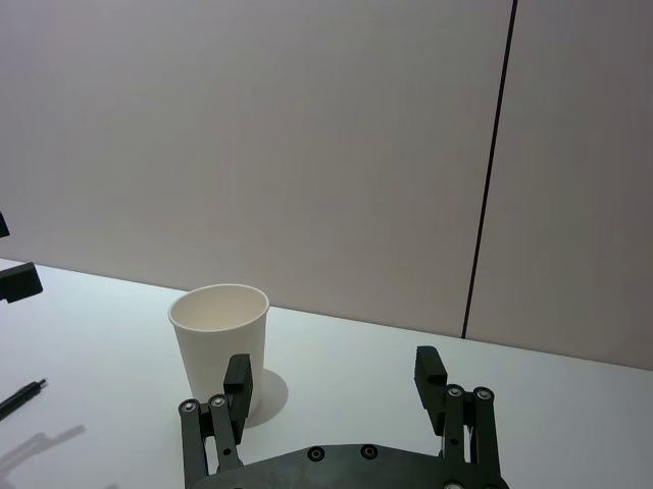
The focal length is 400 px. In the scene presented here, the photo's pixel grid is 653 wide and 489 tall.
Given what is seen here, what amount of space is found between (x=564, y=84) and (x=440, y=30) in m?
0.134

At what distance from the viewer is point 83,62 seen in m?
0.541

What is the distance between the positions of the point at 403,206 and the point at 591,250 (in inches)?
8.25

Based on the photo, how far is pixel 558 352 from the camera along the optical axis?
0.488 metres

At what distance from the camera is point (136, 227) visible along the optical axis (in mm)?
614

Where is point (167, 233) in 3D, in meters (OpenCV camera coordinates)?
(-0.235, -0.017, 0.601)

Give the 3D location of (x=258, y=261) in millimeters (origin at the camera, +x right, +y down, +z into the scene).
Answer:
(-93, 23, 573)

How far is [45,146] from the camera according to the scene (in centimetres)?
60.9

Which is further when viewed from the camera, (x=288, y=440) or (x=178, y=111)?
(x=178, y=111)

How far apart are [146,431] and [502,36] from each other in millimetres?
514

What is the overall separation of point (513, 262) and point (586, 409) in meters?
0.166

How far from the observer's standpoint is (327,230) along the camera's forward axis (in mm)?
526

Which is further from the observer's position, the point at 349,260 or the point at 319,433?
the point at 349,260

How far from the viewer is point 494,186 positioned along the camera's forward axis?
446 millimetres

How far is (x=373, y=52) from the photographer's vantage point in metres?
0.436

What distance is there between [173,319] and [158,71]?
0.345 m

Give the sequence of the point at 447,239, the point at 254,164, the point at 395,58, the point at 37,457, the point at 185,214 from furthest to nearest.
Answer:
the point at 185,214, the point at 254,164, the point at 447,239, the point at 395,58, the point at 37,457

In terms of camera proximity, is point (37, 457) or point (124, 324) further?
point (124, 324)

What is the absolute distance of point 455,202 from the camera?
465 mm

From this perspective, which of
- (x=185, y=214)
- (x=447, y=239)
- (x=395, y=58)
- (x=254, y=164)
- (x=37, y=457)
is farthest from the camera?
(x=185, y=214)

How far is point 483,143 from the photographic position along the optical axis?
0.434 m

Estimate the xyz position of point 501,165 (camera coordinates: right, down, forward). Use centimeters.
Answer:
(19.3, -8.7, 43.6)

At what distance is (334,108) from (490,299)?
29.8 centimetres
